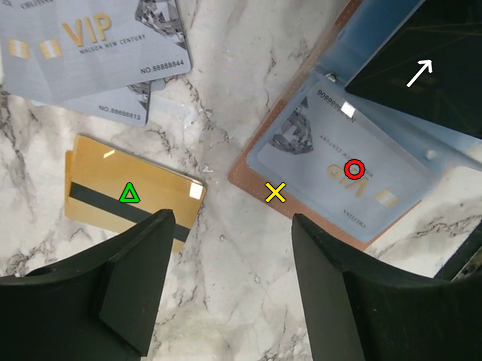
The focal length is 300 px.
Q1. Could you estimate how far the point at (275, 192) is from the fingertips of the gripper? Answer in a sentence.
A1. The separation between the fingertips and the point at (275, 192) measures 5.0 centimetres.

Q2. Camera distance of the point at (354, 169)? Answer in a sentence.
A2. Relative to the camera, the point at (354, 169) sits at a depth of 16.5 centimetres.

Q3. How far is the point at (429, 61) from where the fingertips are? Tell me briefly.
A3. Distance from the fingertips to the point at (429, 61): 10.7 centimetres.

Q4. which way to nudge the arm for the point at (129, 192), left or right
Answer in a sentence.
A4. In this image, the point at (129, 192) sits on the gripper's left.

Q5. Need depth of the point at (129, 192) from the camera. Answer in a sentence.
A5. The distance from the camera to the point at (129, 192) is 19.6 centimetres.

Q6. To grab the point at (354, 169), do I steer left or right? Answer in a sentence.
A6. In the photo, the point at (354, 169) is found to the right of the gripper.

